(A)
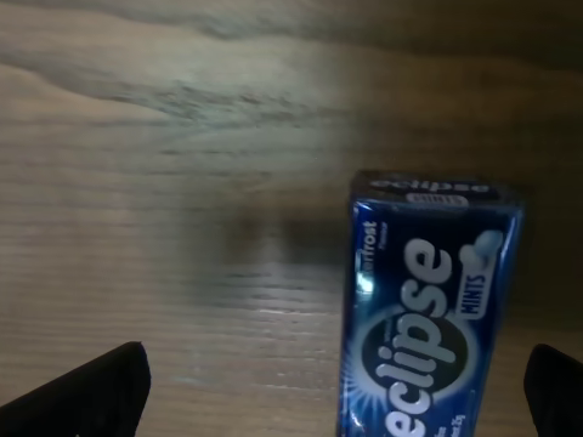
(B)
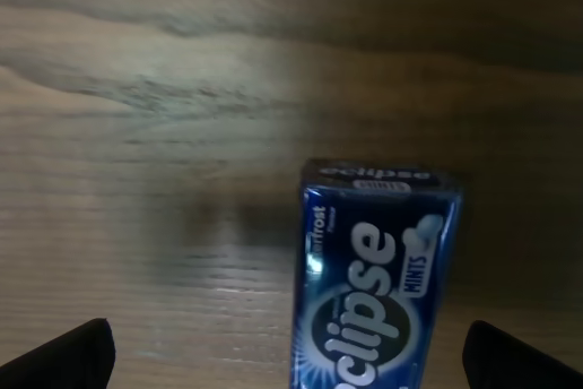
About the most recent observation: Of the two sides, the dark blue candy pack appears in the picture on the right.
